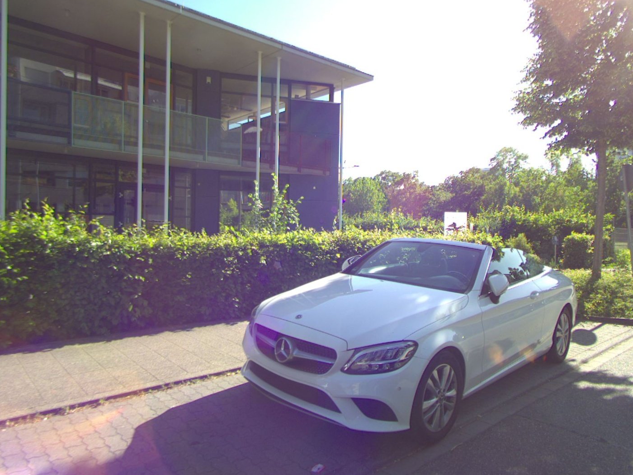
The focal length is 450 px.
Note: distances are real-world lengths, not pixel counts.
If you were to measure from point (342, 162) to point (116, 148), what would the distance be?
8102mm

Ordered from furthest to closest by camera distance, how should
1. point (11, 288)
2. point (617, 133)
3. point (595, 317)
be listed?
point (617, 133), point (595, 317), point (11, 288)

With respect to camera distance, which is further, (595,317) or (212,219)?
(212,219)

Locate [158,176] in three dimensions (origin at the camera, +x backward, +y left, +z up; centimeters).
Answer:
(-1861, 662, 245)

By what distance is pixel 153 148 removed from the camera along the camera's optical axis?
42.1 feet

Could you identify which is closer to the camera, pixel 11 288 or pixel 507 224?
pixel 11 288

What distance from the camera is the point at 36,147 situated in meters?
12.3

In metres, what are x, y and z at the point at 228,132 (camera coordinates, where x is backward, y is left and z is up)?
(-14.38, 2.87, 3.26)

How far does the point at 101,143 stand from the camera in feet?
38.9

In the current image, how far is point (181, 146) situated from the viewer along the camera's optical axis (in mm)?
13415

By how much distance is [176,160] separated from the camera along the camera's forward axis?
14.4 metres

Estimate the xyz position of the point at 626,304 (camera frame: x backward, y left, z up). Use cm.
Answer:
(-789, -533, -111)

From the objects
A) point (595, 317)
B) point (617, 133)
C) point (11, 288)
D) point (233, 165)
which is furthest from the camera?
point (233, 165)

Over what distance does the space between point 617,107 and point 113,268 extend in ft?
28.2

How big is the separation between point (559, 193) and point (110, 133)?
67.9 m

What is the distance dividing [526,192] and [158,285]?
6988cm

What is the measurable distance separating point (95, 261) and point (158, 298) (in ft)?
3.17

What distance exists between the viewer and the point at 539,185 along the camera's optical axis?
69.2 metres

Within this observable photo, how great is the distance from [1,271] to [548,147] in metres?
9.49

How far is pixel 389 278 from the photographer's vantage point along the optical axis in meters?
4.34

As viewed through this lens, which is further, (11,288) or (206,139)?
(206,139)

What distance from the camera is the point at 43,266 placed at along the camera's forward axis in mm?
5094

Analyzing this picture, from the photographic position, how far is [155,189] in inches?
597
